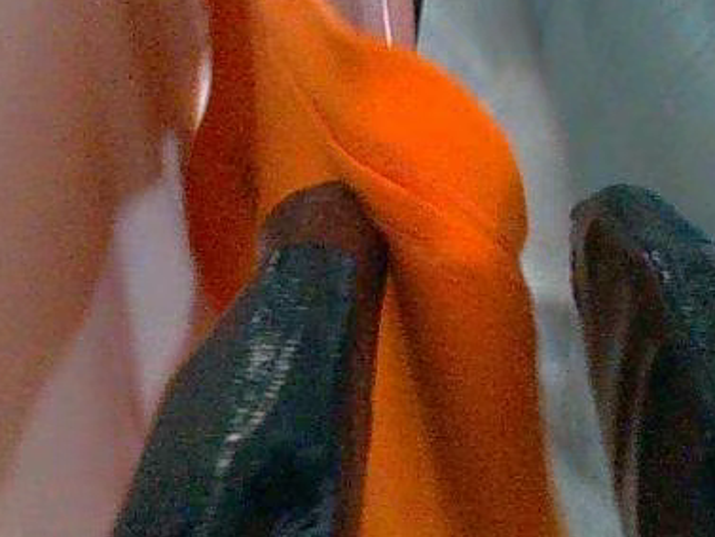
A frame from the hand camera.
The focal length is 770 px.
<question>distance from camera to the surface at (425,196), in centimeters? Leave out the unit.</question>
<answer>8.5</answer>
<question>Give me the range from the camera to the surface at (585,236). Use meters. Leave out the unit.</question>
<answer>0.085</answer>
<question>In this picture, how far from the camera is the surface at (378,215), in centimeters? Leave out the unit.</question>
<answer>8.7</answer>
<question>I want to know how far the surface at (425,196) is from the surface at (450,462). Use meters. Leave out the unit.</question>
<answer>0.034</answer>
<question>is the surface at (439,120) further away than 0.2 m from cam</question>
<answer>No</answer>
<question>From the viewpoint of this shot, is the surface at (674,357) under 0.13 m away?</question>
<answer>Yes</answer>
